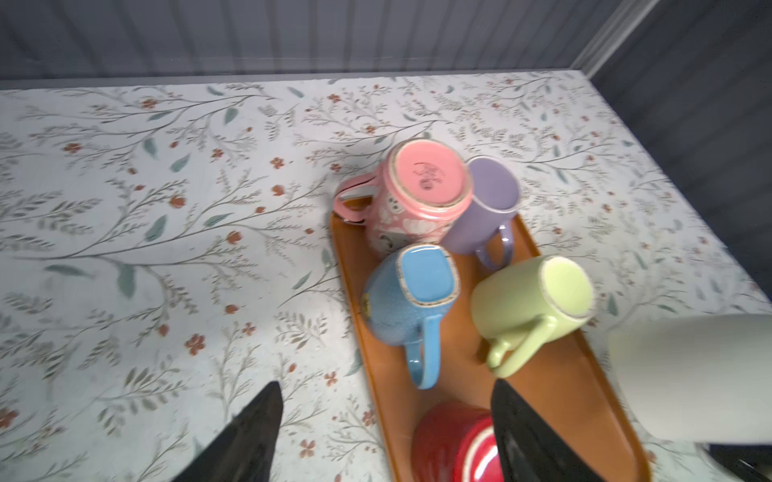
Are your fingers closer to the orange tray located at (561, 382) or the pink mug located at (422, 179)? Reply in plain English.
It's the pink mug that's closer.

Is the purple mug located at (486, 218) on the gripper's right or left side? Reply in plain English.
Right!

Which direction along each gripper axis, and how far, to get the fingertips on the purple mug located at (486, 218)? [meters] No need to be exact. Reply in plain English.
The hand-frame displacement from the fingertips to the purple mug located at (486, 218) is 0.11 m to the right, 0.02 m down and 0.21 m forward.

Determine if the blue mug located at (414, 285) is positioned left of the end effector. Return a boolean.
False

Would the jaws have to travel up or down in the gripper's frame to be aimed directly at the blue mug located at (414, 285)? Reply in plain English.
To aim directly at the blue mug located at (414, 285), the end effector must shift, in its own frame, down.

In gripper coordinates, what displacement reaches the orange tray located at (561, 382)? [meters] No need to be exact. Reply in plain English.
You'd move 0.21 m to the right, 0.19 m down and 0.15 m forward.

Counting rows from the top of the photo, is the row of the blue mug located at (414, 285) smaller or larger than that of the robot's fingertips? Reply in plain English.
The row number is smaller for the blue mug located at (414, 285).

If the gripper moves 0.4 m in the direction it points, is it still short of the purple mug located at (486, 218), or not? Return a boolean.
False

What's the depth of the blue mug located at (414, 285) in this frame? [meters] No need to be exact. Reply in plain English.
About 0.21 m from the camera.

